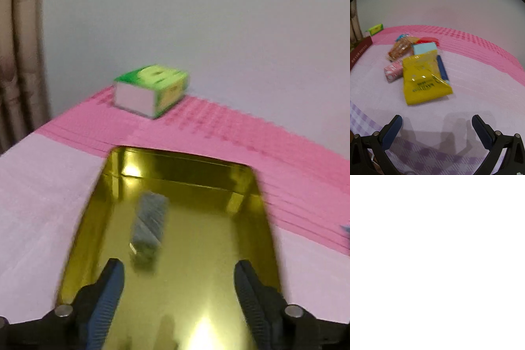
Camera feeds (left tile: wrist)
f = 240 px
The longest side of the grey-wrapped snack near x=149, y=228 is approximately 79 millimeters.
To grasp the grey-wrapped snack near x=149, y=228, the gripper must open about 29 millimeters.
